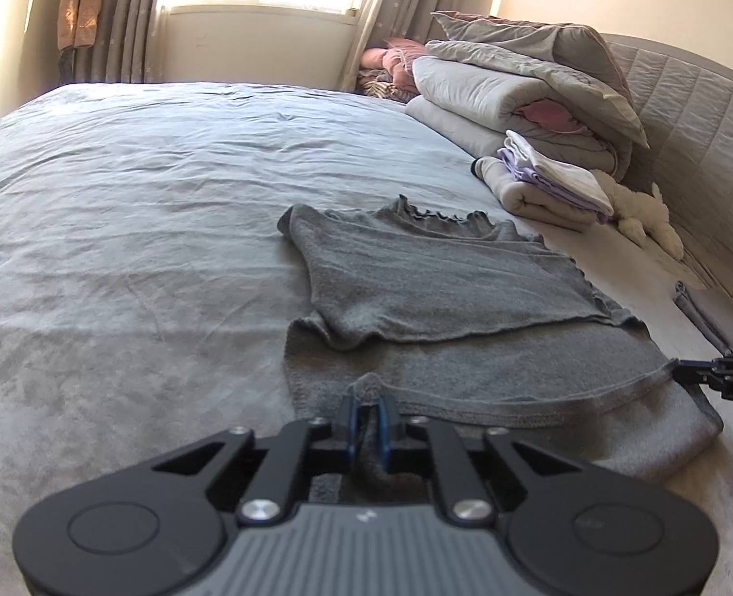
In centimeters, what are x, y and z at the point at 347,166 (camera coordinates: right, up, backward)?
(-2.8, 19.6, -51.6)

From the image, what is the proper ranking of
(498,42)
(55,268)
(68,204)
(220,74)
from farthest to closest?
1. (220,74)
2. (498,42)
3. (68,204)
4. (55,268)

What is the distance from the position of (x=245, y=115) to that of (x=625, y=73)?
1.292 meters

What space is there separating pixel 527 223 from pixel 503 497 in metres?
0.533

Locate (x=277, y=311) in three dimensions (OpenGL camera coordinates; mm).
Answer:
(-58, -8, -232)

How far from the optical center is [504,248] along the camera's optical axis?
15.44 inches

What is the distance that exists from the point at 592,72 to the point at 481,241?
80.3cm

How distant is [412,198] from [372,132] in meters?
0.424

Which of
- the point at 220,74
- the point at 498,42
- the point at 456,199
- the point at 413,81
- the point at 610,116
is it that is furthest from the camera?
the point at 220,74

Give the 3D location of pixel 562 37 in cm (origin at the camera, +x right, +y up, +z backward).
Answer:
(51.0, 69.5, -66.1)

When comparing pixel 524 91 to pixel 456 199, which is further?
pixel 524 91

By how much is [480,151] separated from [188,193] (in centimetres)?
70.2

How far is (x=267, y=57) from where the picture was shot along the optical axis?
201.3 cm

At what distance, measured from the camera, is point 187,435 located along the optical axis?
0.147 meters

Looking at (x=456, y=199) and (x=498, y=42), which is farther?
(x=498, y=42)

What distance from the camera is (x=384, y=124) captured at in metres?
0.906

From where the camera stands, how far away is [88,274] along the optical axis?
213 mm

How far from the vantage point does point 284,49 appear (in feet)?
6.583

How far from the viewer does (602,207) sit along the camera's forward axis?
0.509m

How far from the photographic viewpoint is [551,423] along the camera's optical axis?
19.2cm

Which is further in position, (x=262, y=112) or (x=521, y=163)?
(x=262, y=112)

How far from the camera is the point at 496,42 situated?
2.813 ft

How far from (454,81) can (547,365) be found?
0.950 meters
